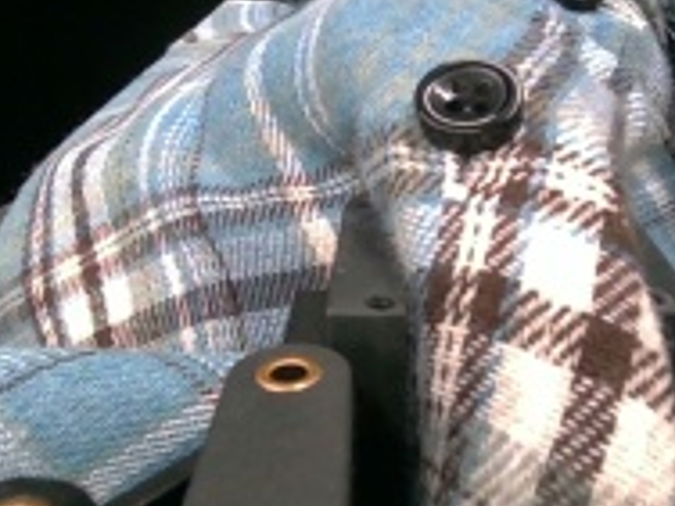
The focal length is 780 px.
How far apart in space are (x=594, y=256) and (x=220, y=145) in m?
0.081

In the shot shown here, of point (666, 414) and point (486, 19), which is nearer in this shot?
point (666, 414)

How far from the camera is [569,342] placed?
0.074m

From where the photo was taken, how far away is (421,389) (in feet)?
0.255

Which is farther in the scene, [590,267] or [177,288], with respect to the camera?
[177,288]

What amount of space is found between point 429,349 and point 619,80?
5.4 cm

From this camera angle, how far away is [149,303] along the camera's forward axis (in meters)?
0.134

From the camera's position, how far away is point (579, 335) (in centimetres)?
7.4

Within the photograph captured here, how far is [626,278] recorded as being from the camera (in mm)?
78

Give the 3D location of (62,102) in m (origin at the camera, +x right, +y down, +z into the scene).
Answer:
(-0.497, -0.276, 1.444)

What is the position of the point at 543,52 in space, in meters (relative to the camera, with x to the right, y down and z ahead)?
(0.029, -0.028, 0.104)

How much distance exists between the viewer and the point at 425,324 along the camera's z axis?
7.8cm

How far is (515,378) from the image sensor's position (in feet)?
0.241

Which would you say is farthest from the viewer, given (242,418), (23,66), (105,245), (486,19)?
(23,66)

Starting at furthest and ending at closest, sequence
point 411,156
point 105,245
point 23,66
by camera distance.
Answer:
1. point 23,66
2. point 105,245
3. point 411,156

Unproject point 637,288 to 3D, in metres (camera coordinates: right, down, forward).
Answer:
(0.030, 0.004, 0.077)

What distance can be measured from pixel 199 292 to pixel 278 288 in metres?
0.016

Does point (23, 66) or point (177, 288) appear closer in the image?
point (177, 288)

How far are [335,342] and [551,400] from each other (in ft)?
0.072

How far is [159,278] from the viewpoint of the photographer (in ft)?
0.441

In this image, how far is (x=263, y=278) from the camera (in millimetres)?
121

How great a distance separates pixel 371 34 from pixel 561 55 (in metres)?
0.030
